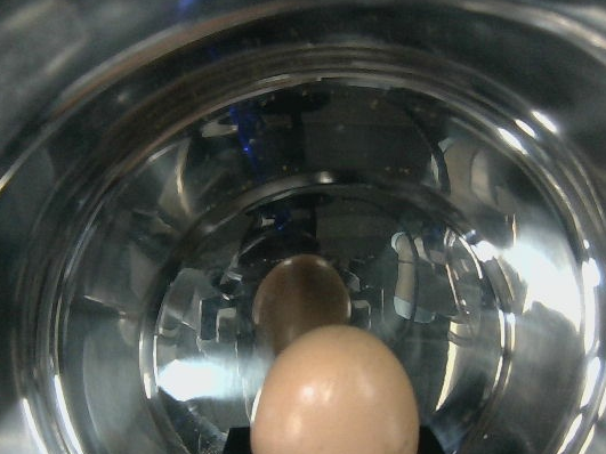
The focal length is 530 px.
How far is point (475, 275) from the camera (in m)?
0.200
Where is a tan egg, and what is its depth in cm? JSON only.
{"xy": [336, 415], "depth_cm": 12.8}
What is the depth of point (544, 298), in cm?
19.0
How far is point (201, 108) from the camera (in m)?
0.154
